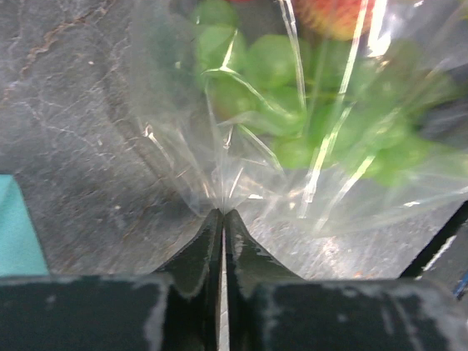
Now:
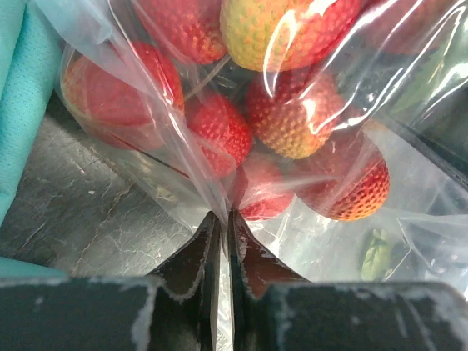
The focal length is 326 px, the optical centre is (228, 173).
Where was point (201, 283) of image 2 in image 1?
on the gripper
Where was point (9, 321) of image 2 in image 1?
on the gripper
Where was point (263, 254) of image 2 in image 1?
on the gripper
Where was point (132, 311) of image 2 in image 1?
on the gripper
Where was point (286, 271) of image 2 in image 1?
on the gripper
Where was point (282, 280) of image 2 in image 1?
on the gripper
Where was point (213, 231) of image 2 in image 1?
on the gripper
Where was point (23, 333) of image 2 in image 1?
on the gripper
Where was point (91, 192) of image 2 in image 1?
out of view
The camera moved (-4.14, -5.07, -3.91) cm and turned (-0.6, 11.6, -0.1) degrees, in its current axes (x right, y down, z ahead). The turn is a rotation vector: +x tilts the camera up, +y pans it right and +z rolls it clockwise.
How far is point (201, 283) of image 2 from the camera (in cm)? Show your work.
Same point in image 1: it moves with the camera, so can't triangulate
Estimated depth ≈ 7.2 cm
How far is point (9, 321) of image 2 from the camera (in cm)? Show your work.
Same point in image 1: it moves with the camera, so can't triangulate
Estimated depth ≈ 3.1 cm
